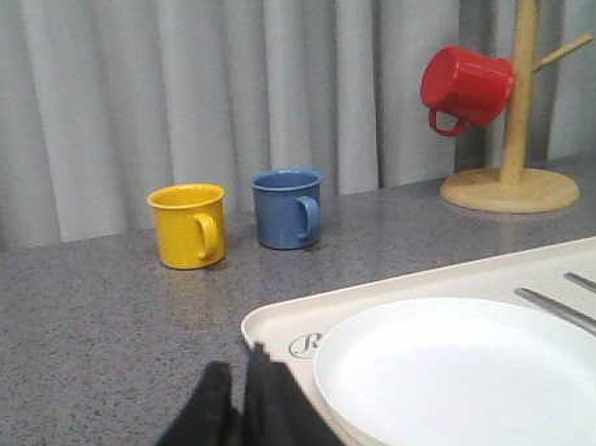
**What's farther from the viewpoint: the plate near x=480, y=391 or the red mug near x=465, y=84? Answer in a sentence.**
Seen from the camera, of the plate near x=480, y=391 and the red mug near x=465, y=84 the further one is the red mug.

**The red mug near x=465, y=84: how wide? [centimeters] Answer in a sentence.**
The red mug near x=465, y=84 is approximately 9.2 cm in width.

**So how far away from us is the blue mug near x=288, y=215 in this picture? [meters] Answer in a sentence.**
The depth of the blue mug near x=288, y=215 is 0.644 m.

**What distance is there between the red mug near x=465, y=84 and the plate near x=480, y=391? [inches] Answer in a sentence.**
The direct distance between the red mug near x=465, y=84 and the plate near x=480, y=391 works out to 15.2 in.

